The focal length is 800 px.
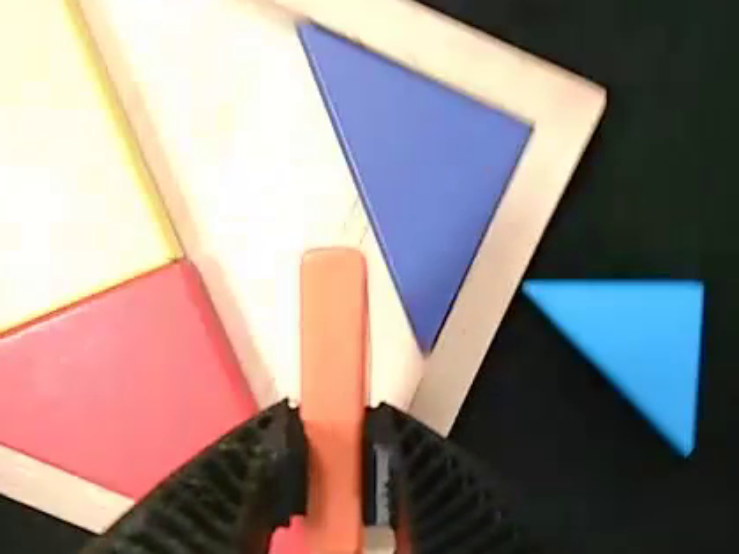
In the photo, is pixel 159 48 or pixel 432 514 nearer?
pixel 432 514

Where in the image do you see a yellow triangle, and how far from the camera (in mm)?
(37, 212), 160 mm

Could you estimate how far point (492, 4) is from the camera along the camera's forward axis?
157 millimetres

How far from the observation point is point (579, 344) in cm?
15.7

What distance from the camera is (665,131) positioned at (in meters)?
0.16

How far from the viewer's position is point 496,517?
4.10 inches

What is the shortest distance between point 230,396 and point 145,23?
0.07 metres

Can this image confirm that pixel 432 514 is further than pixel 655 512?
No

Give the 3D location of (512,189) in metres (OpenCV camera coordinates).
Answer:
(0.027, -0.017, 0.155)

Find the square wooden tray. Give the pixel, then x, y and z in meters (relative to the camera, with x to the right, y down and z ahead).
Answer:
(551, 104), at (0.035, -0.033, 0.154)

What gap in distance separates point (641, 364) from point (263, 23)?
3.86 inches

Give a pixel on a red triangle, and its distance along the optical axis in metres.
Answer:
(108, 390), 0.163 metres

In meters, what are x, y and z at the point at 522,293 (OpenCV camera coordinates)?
(0.031, 0.003, 0.162)

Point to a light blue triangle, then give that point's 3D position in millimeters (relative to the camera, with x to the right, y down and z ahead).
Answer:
(627, 344), at (51, 13, 156)

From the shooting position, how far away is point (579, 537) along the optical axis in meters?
0.17

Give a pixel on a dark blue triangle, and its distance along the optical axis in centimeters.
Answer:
[415, 150], 15.4 centimeters

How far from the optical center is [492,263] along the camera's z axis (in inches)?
6.17

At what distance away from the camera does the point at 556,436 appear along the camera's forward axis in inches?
6.50

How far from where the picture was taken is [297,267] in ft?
0.53

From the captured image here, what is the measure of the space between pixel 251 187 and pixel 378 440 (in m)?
0.06

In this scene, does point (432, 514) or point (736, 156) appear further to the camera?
point (736, 156)

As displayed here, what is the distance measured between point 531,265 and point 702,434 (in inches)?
1.98
